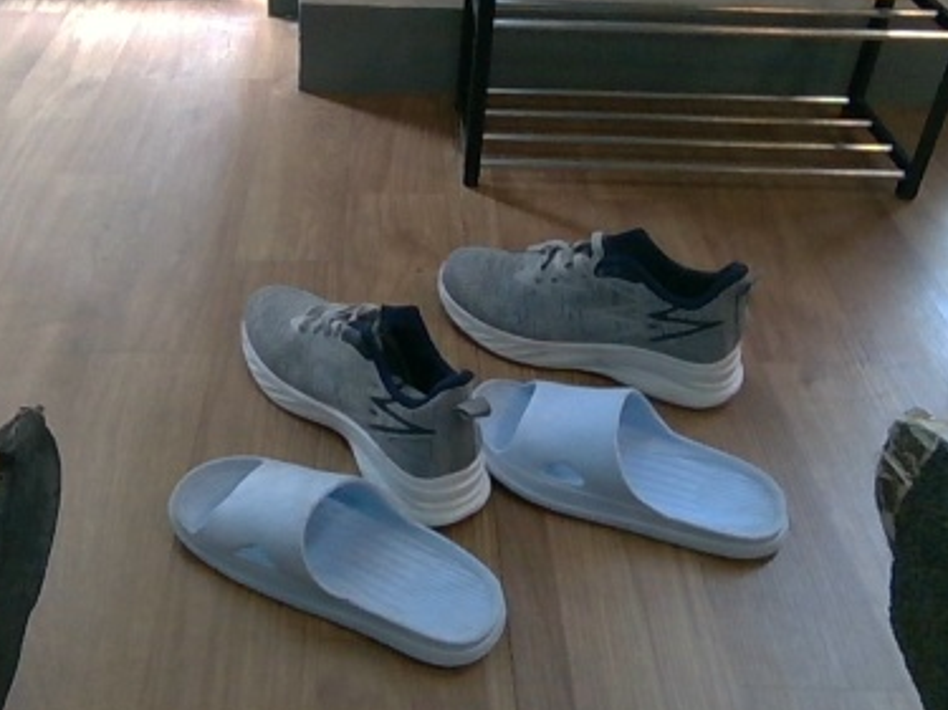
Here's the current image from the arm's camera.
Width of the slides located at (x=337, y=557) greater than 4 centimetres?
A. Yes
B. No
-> A
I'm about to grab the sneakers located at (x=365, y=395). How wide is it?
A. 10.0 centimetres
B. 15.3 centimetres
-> A
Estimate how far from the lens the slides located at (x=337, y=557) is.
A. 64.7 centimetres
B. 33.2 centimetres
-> A
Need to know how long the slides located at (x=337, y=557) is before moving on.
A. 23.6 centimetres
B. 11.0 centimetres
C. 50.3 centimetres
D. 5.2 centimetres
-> A
